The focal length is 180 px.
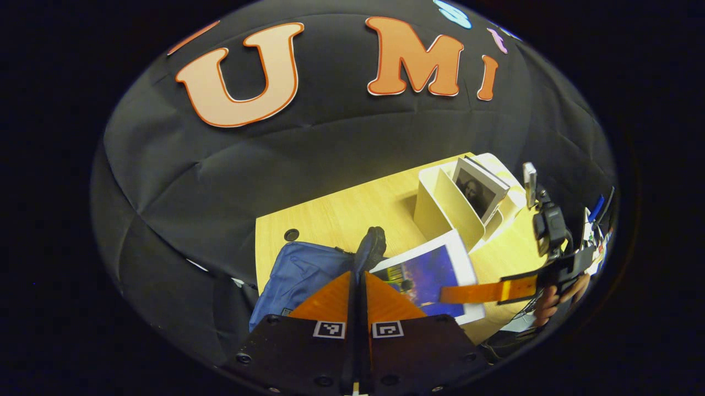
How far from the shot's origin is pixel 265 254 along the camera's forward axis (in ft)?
1.746

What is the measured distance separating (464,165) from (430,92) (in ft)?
0.972

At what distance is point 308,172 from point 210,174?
0.332 metres

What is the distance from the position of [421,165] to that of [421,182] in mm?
372

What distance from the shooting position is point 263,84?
28.9 cm

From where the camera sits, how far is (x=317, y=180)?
2.030 ft

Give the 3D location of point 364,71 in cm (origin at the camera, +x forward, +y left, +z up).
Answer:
(32.6, -3.5, 37.2)

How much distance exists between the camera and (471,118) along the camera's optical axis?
1.765ft

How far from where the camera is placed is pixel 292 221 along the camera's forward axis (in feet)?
2.060

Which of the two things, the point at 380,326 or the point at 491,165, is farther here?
the point at 491,165

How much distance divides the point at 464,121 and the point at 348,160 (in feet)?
1.789

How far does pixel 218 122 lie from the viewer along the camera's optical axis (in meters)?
0.315

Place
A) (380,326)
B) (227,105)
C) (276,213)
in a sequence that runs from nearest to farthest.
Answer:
(380,326) < (227,105) < (276,213)

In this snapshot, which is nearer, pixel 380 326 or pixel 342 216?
pixel 380 326

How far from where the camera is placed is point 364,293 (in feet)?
0.335

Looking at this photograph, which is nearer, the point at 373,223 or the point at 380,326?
the point at 380,326

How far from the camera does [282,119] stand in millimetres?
394

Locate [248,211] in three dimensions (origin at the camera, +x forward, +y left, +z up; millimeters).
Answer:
(597, 396, -43)

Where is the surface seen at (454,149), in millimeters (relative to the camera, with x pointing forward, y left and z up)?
(729, -510, 293)

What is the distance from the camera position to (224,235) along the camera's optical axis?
1.779 ft

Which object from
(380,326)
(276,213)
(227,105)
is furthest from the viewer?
(276,213)

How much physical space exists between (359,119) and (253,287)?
0.991 metres

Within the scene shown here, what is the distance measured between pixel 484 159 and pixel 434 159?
0.295 meters
